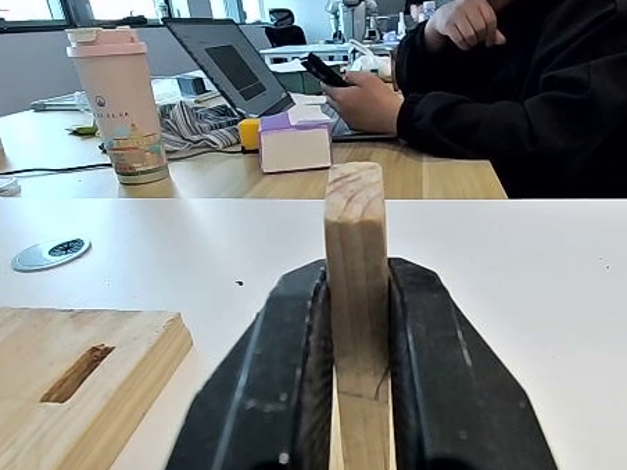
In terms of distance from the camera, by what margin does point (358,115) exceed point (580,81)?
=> About 5.0 inches.
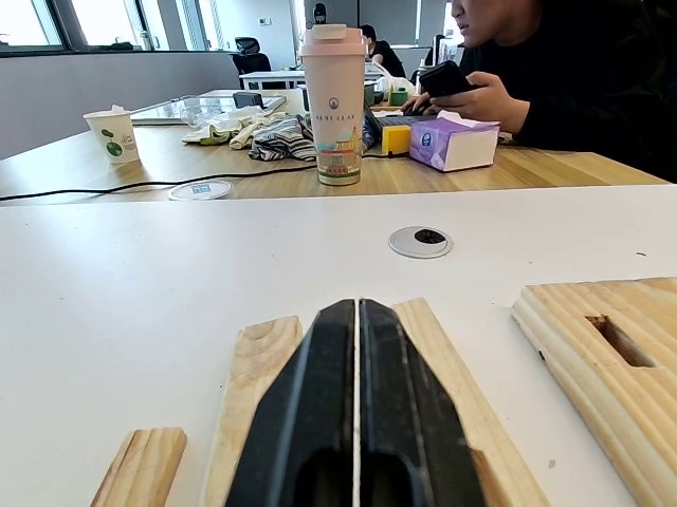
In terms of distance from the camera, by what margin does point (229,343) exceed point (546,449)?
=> About 2.1 inches.
